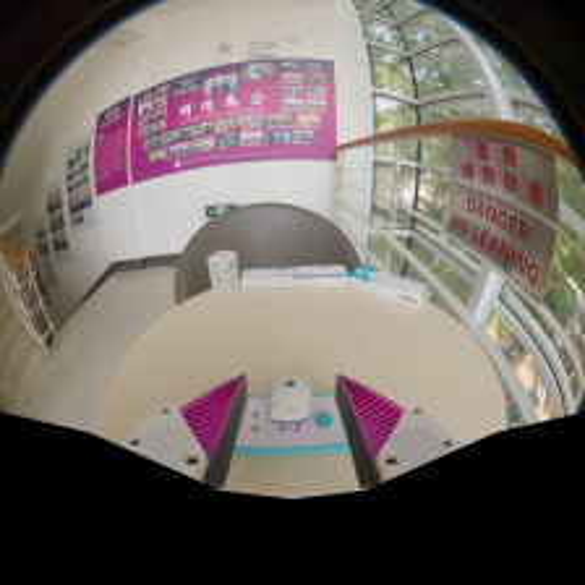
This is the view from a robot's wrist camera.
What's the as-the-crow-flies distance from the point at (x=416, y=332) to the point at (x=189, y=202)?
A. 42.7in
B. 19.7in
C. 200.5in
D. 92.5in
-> D
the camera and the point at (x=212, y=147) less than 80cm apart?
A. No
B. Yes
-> A
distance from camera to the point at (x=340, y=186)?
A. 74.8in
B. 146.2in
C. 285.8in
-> A
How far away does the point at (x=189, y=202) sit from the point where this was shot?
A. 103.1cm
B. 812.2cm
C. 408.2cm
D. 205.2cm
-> D
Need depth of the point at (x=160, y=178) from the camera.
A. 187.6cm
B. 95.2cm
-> A
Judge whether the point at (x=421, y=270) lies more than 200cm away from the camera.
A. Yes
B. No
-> B
